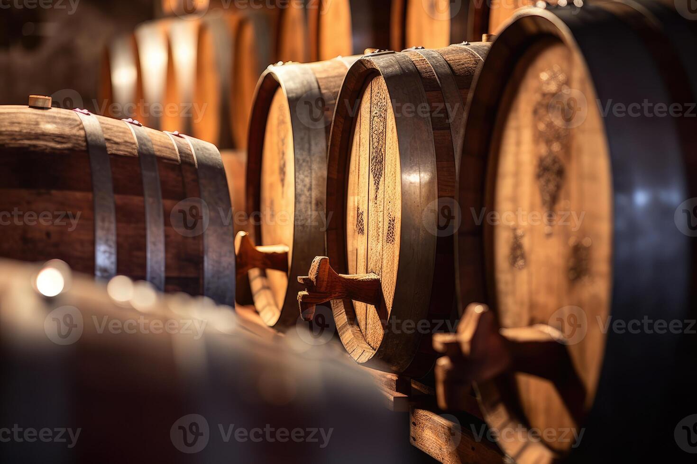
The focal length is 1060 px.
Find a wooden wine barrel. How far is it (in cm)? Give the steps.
Position in the image: (393, 204)
Edge pixels: (373, 365), (412, 50)
Apparent span = sqrt((412 - 373)**2 + (365 - 50)**2) = 317 px
Actual span ~ 58.6 cm
Depth = focal length * actual span / apparent span = 1060 * 58.6 / 317 = 195.9 cm
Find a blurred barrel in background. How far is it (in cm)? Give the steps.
Position in the image: (288, 182)
Edge pixels: (269, 323), (302, 65)
Apparent span = sqrt((302 - 269)**2 + (323 - 65)**2) = 260 px
Actual span ~ 61.0 cm
Depth = focal length * actual span / apparent span = 1060 * 61.0 / 260 = 248.7 cm
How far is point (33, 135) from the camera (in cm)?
210.4
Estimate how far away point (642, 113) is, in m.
1.397
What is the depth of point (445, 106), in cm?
191.3
